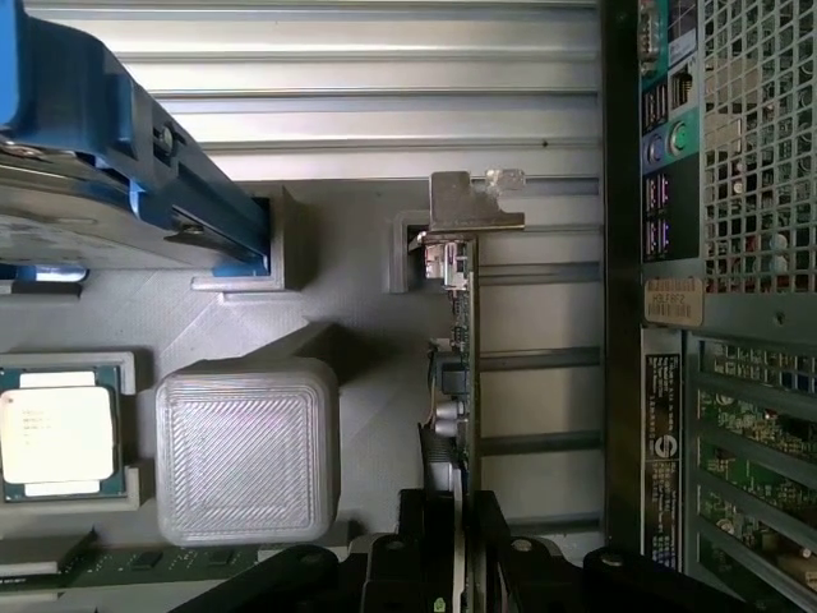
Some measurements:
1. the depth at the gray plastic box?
77 mm
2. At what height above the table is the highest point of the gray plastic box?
140 mm
